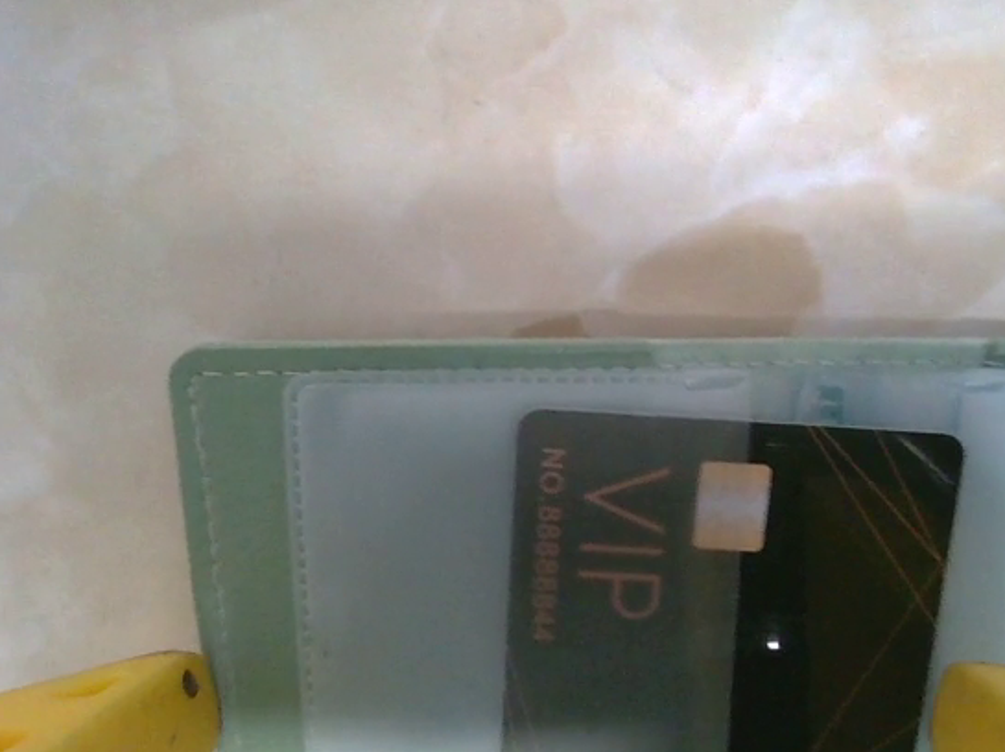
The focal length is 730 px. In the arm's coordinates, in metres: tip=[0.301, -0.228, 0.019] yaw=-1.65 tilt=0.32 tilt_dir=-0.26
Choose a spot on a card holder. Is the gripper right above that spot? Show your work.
Card holder: at (231, 537)
Spot straight below the gripper: (572, 690)
Gap right in the image ≈ -0.046 m
Gap up in the image ≈ 0.018 m
Image right, in the arm's axes = (cos(yaw), sin(yaw)) = (cos(-1.65), sin(-1.65)) = (-0.079, -0.997)
Image up, in the arm's axes = (-sin(yaw), cos(yaw)) = (0.997, -0.079)
Move = gap right × image right + gap up × image up = -0.046 × (-0.079, -0.997) + 0.018 × (0.997, -0.079) = (0.022, 0.044) m
New position = tip + move = (0.301, -0.228) + (0.022, 0.044) = (0.323, -0.184) m
Distance to move = √(0.022² + 0.044²) = 0.049 m
Lined up (within 0.02 m)? 0.049 ≥ 0.02, so no
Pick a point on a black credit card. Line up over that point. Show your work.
Black credit card: at (727, 627)
Spot straight below the gripper: (572, 690)
Gap right in the image ≈ 0.019 m
Gap up in the image ≈ 0.009 m
Image right, in the arm's axes = (cos(yaw), sin(yaw)) = (cos(-1.65), sin(-1.65)) = (-0.079, -0.997)
Image up, in the arm's axes = (-sin(yaw), cos(yaw)) = (0.997, -0.079)
Move = gap right × image right + gap up × image up = 0.019 × (-0.079, -0.997) + 0.009 × (0.997, -0.079) = (0.007, -0.020) m
New position = tip + move = (0.301, -0.228) + (0.007, -0.020) = (0.308, -0.248) m
Distance to move = √(0.007² + (-0.020)²) = 0.021 m
Lined up before moving (within 0.02 m)? 0.021 ≥ 0.02, so no
